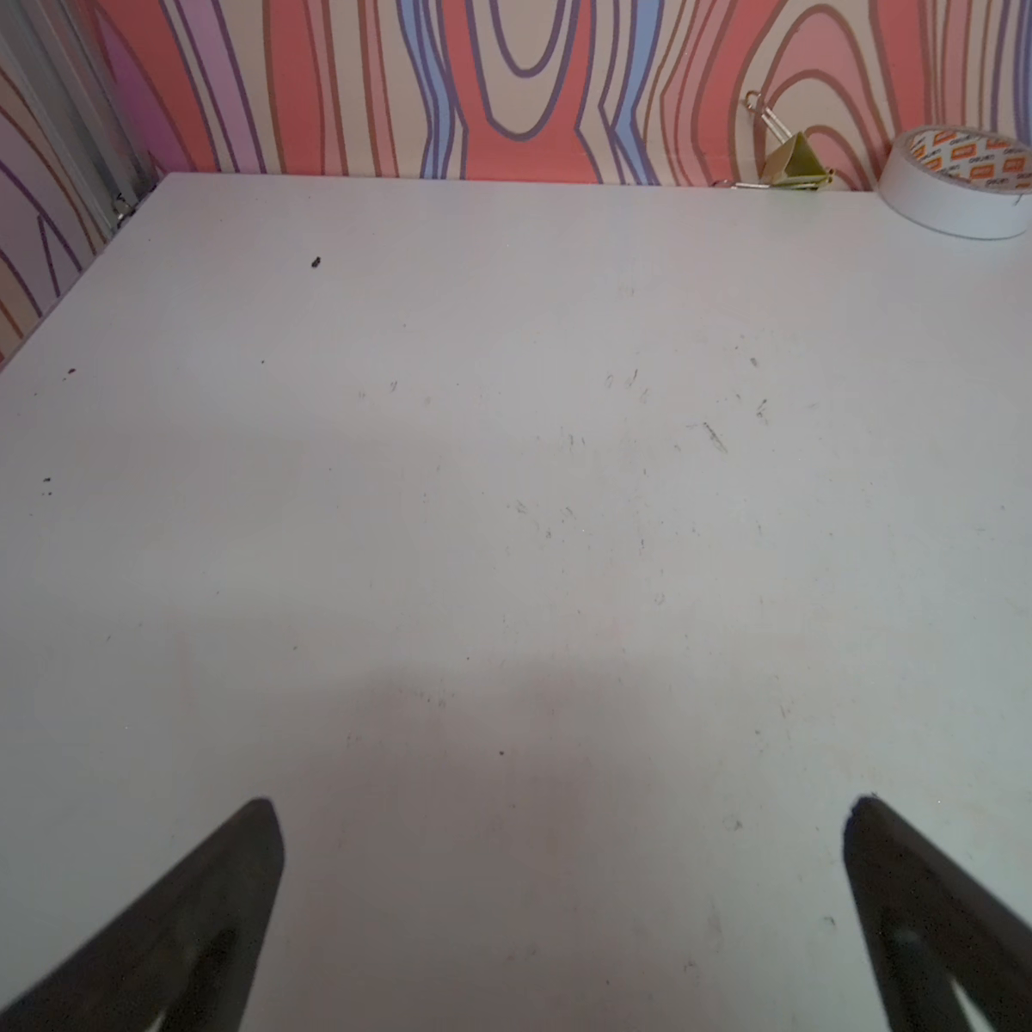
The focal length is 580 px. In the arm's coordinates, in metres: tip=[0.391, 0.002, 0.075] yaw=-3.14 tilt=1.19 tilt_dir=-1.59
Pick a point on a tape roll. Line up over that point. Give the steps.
Tape roll: pixel (990, 195)
Where the gripper would land: (549, 903)
Gap right in the picture ≈ 0.240 m
Gap up in the picture ≈ 0.310 m
Picture right, in the arm's axes = (cos(yaw), sin(yaw)) = (cos(-3.14), sin(-3.14)) = (-1.000, -0.002)
Picture up, in the arm's axes = (-sin(yaw), cos(yaw)) = (0.002, -1.000)
Move = gap right · picture right + gap up · picture up = 0.240 · (-1.000, -0.002) + 0.310 · (0.002, -1.000) = (-0.239, -0.310) m
Goal = tip + move = (0.391, 0.002) + (-0.239, -0.310) = (0.152, -0.308) m
Distance to move = √((-0.239)² + (-0.310)²) = 0.391 m
Lined up before moving (within 0.02 m)? 0.391 ≥ 0.02, so no
